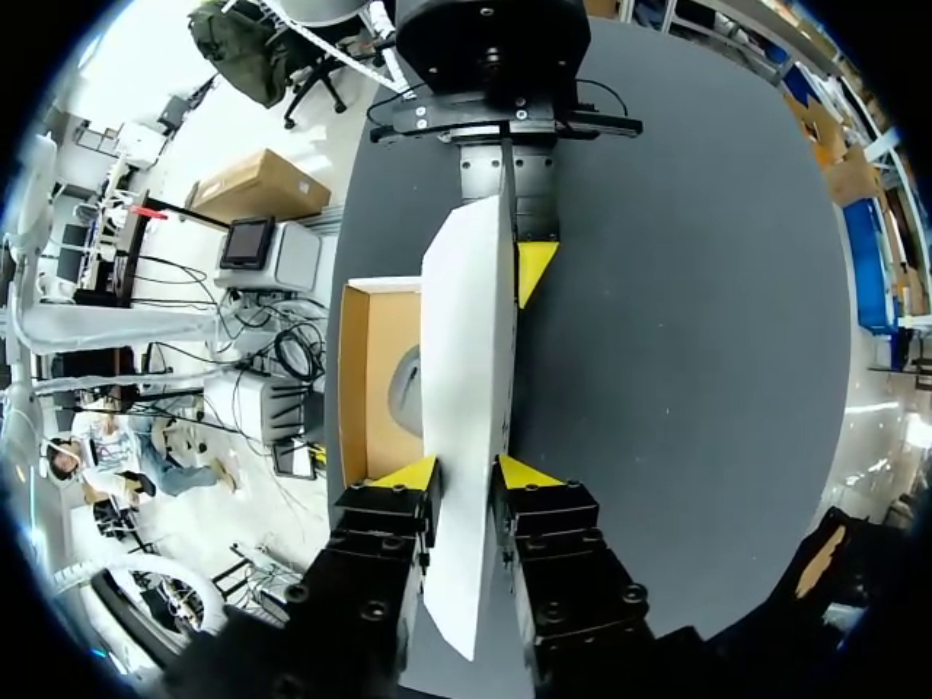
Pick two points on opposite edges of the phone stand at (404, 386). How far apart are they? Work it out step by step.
Physical size ≈ 7.0 cm
Edge pixels: (404, 353), (404, 430)
Size in pixels = 430 − 353 = 77 px
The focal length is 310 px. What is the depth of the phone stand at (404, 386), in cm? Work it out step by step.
Depth = focal length × physical size / size in pixels = 310 × 7.0 / 77 = 28.2 cm
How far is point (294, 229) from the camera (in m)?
0.878
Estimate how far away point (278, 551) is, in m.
1.269
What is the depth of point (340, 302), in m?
0.288
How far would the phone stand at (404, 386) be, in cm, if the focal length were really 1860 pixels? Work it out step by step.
Depth = focal length × physical size / size in pixels = 1860 × 7.0 / 77 = 169.1 cm
